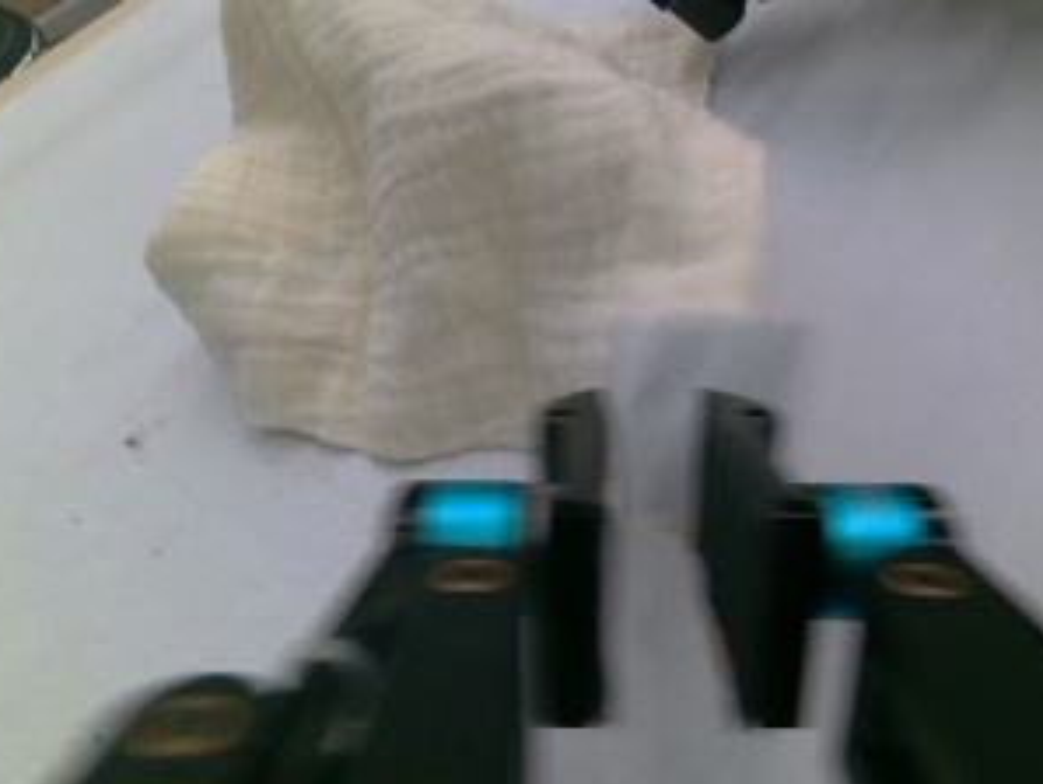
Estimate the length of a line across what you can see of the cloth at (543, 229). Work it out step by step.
True size ≈ 15.8 cm
Opposite edges: (159, 229), (761, 229)
Size in pixels = 761 - 159 = 602 px
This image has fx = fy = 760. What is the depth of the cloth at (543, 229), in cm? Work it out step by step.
Depth = focal length · true size / size in pixels = 760 · 15.8 / 602 = 19.9 cm
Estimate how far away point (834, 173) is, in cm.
25.3
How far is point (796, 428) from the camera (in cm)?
19.7
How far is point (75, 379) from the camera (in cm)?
25.0
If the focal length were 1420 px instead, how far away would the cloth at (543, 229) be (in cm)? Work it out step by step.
Depth = focal length · true size / size in pixels = 1420 · 15.8 / 602 = 37.3 cm
